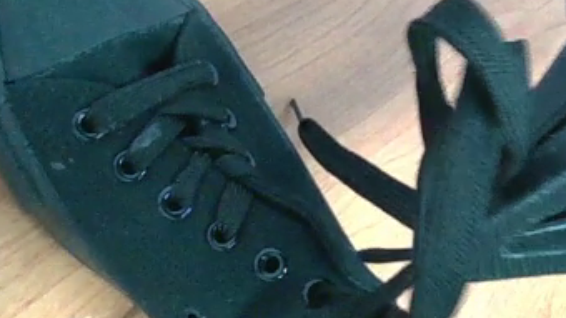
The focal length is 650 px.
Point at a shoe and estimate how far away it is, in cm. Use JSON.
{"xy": [127, 124], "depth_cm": 18.9}
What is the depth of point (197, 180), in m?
0.191
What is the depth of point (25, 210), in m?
0.203
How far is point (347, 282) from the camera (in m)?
0.195
